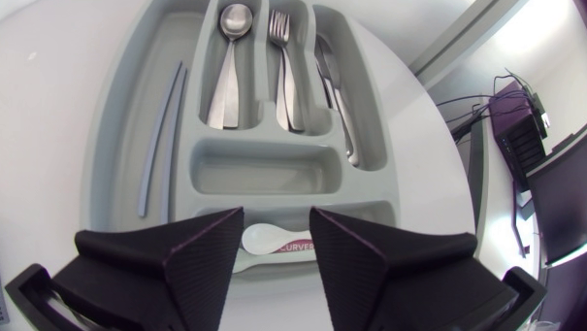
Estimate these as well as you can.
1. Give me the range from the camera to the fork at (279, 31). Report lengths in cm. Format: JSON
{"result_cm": 26.9}
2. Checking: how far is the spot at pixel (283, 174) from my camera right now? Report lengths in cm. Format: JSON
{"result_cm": 20.1}
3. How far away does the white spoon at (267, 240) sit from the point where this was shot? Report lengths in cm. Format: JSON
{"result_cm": 18.5}
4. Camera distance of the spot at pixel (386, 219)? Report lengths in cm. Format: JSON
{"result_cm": 20.9}
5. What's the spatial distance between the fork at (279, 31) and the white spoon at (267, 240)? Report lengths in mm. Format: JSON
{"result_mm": 267}
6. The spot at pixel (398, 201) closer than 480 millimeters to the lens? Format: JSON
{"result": true}
